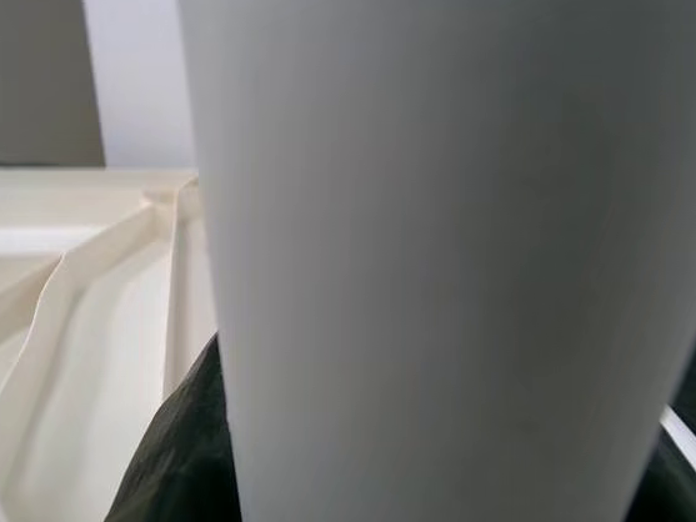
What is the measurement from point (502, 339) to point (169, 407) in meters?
0.044

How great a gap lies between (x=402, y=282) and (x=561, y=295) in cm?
1.5

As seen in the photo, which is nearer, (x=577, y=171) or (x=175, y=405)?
(x=577, y=171)

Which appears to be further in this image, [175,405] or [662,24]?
[175,405]

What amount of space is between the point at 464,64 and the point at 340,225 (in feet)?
0.058

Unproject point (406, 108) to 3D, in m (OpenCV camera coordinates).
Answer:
(0.005, -0.013, 0.043)

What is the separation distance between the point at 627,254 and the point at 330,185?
0.029 metres

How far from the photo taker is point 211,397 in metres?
0.065

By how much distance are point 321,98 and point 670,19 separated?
0.097ft

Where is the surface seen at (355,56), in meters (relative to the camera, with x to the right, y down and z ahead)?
(0.001, -0.017, 0.043)

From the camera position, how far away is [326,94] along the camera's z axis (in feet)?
0.148

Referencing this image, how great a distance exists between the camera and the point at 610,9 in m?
0.042

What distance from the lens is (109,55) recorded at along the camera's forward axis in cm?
46.7

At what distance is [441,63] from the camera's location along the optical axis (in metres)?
0.042

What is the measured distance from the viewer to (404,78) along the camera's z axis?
0.140 ft

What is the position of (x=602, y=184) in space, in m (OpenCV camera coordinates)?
(0.023, -0.007, 0.046)

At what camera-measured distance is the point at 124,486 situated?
6.0cm

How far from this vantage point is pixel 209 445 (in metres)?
0.061

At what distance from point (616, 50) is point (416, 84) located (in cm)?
1.7

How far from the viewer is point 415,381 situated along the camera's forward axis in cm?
5.2
